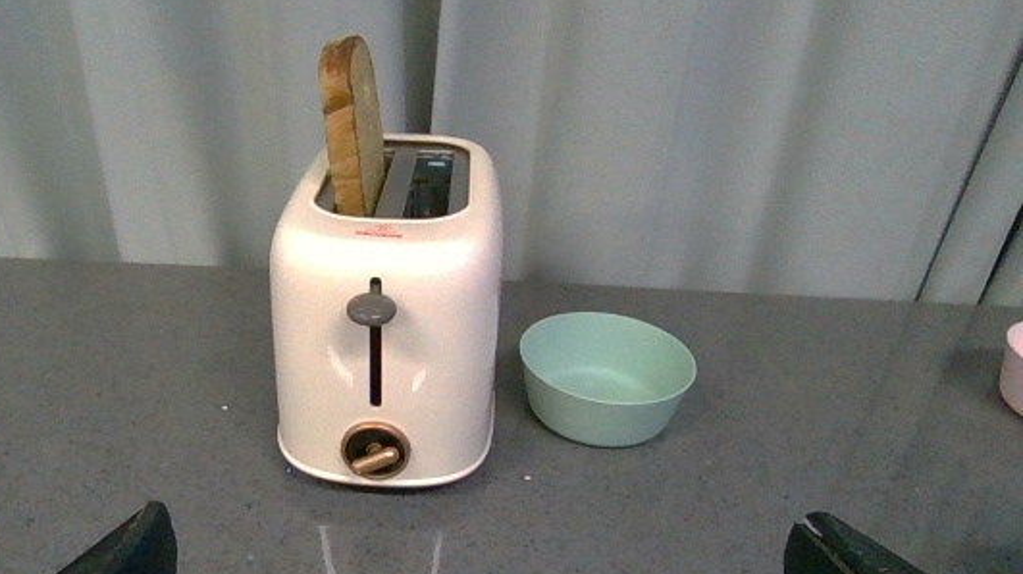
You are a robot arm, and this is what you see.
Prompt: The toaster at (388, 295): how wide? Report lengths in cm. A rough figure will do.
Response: ~12 centimeters.

